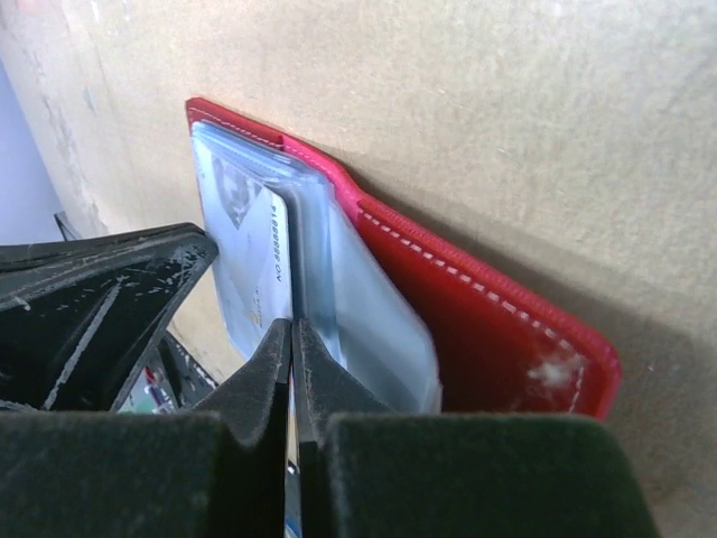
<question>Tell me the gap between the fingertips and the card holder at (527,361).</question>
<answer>73 mm</answer>
